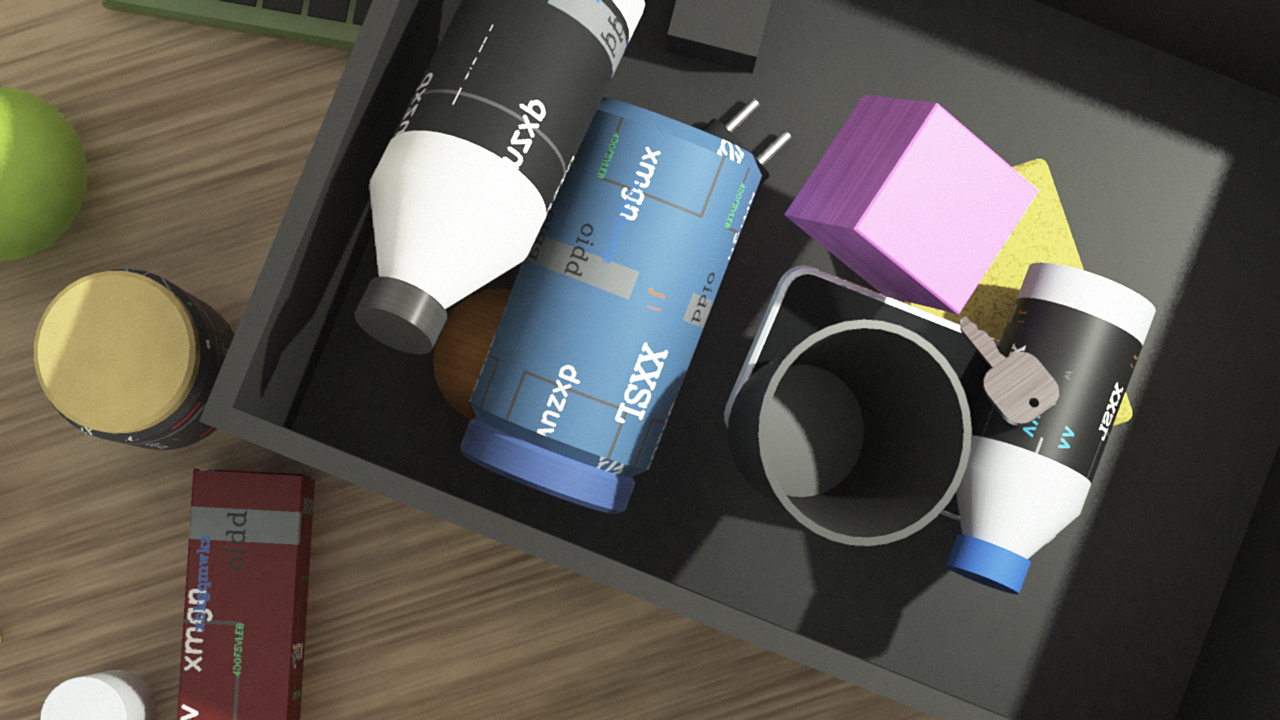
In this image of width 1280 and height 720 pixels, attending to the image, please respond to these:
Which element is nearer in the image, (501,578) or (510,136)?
(510,136)

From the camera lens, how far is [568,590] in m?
1.114

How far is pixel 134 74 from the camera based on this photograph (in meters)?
1.128

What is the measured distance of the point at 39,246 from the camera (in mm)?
1087

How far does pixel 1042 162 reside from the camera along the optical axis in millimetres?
1094

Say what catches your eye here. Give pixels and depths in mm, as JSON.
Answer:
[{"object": "key", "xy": [1012, 379], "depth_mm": 1021}, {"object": "cup", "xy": [854, 432], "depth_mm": 1043}]

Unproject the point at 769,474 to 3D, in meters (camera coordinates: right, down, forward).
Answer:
(0.046, 0.041, 0.959)

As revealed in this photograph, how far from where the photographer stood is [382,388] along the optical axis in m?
1.116

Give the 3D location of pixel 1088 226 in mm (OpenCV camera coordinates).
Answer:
(187, -56, 1122)

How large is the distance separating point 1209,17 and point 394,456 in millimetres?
373

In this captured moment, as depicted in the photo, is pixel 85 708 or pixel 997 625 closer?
pixel 85 708

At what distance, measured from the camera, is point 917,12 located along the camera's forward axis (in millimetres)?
1129

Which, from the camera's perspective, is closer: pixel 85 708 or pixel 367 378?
pixel 85 708

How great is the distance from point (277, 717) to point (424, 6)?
0.287 meters

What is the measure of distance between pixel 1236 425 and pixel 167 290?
17.36 inches

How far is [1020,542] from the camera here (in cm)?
102.9

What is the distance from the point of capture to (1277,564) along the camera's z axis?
40.83 inches

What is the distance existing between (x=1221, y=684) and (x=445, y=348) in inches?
13.05
